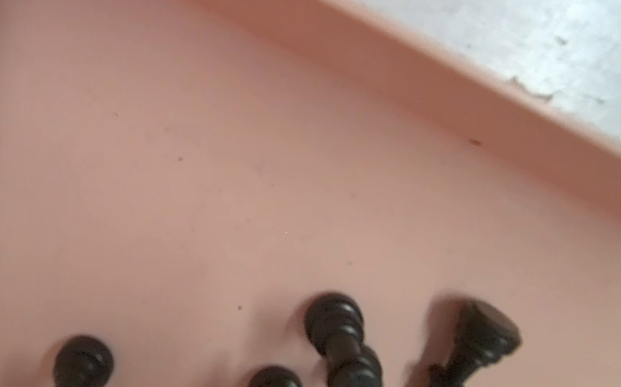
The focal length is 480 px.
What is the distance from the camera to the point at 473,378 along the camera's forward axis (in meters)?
0.115

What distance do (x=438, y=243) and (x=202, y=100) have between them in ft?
0.183

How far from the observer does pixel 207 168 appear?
9.4 cm

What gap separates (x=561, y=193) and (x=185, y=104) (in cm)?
7.7

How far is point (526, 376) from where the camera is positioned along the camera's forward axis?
0.117 metres

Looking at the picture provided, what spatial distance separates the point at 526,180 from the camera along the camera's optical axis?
102 mm

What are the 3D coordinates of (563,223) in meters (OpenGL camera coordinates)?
(0.052, -0.006, -0.106)

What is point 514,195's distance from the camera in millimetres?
102

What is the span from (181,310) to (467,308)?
61 millimetres

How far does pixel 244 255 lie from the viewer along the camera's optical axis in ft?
0.327

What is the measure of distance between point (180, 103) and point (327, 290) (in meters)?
0.048

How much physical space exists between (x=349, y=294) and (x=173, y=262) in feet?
0.126

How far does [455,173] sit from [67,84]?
7.7 cm

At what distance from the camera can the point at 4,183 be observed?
0.090 meters

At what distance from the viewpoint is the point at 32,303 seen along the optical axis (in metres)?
0.098

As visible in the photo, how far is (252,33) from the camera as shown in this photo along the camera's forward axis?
3.44 inches

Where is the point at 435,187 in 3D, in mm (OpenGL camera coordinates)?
(25, 1, -100)

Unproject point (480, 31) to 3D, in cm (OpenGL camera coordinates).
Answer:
(3.1, 2.8, -9.5)
